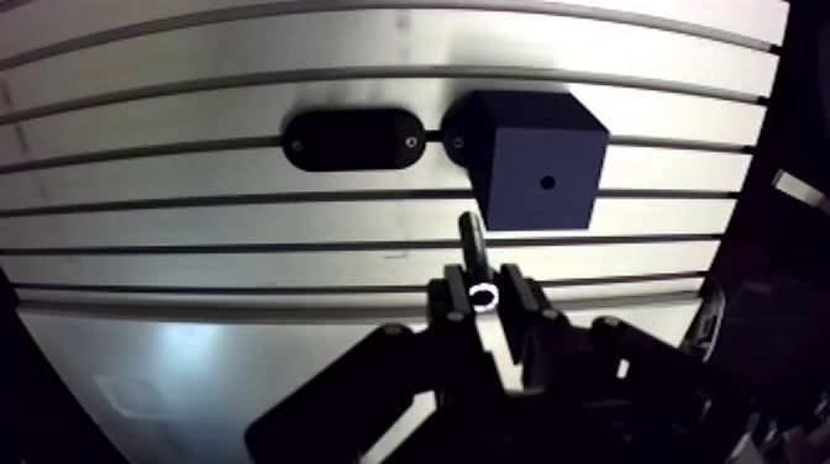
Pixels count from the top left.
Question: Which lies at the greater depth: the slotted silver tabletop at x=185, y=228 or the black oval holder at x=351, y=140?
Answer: The slotted silver tabletop

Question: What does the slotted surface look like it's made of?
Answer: Metal, possibly aluminium

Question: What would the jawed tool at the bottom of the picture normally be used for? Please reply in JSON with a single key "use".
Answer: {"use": "gripping and moving objects"}

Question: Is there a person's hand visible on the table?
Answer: No, there isn't.

